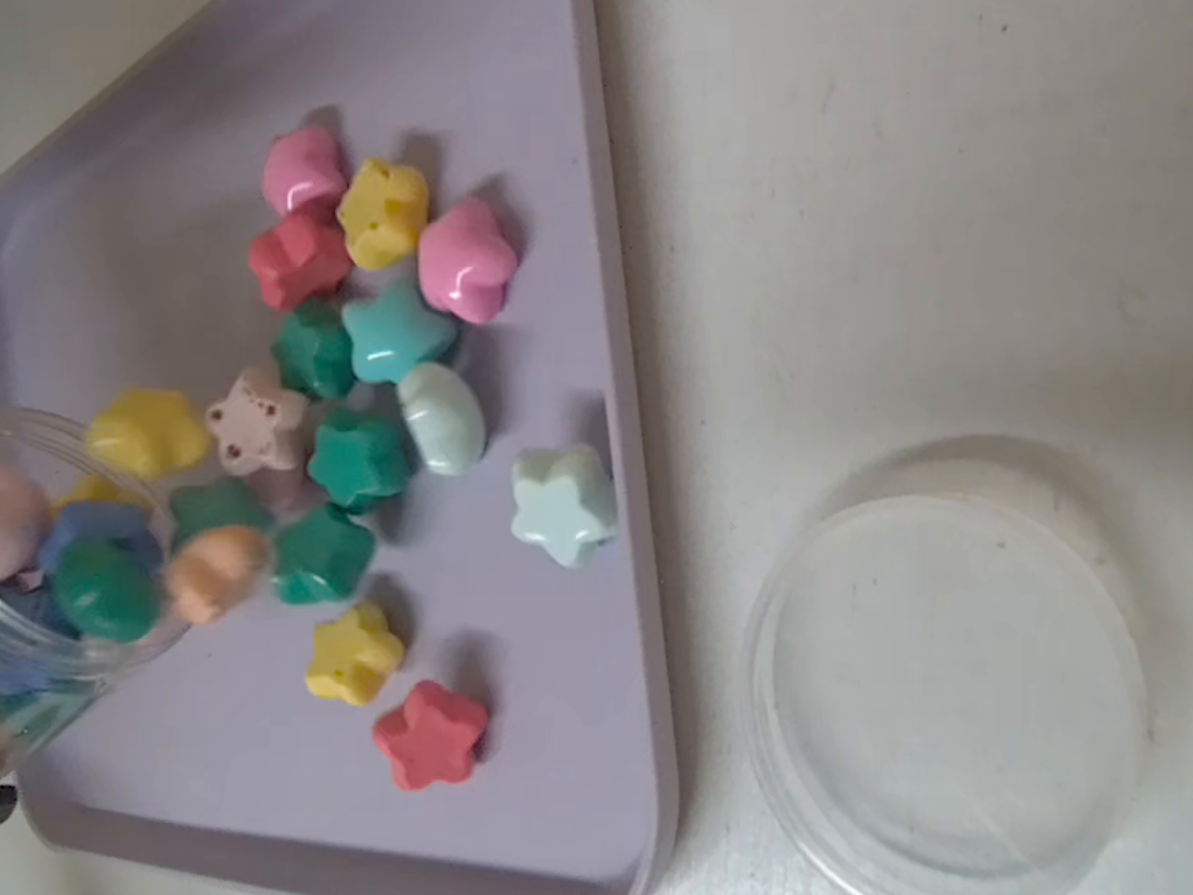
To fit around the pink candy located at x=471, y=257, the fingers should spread 0.9in.
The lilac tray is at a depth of 8.5in.
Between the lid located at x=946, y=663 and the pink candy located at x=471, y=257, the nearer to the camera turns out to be the lid.
